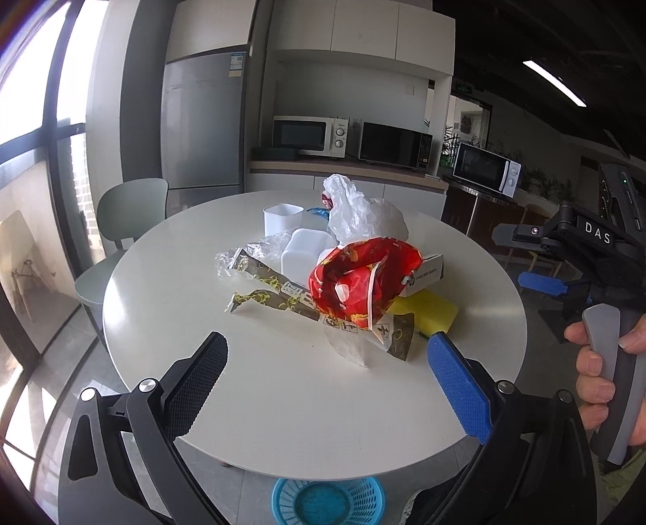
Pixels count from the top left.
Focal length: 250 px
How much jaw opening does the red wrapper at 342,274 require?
6.9 centimeters.
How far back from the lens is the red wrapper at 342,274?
21.6 centimeters.
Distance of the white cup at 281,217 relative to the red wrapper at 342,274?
21.3 centimeters.
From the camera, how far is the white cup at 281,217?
39.1 centimeters.
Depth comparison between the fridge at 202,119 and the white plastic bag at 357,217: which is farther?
The fridge.
